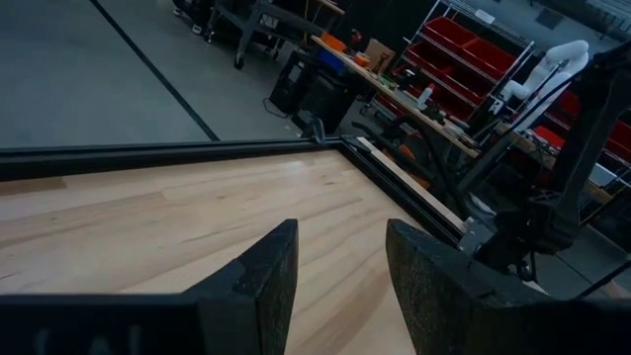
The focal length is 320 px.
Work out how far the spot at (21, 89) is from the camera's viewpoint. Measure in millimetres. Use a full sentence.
From where the picture was taken, the spot at (21, 89) is about 1662 millimetres away.
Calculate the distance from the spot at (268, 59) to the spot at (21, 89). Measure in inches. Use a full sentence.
Measured in 3D, the distance from the spot at (268, 59) to the spot at (21, 89) is 120.9 inches.
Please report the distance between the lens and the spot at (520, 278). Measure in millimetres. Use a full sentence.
The spot at (520, 278) sits 556 millimetres from the camera.
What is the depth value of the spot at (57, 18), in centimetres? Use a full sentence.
The spot at (57, 18) appears at a camera distance of 245.3 centimetres.
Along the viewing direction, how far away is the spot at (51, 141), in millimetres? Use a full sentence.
The z-distance from the camera to the spot at (51, 141) is 1496 millimetres.
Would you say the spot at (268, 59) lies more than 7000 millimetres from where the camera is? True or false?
false
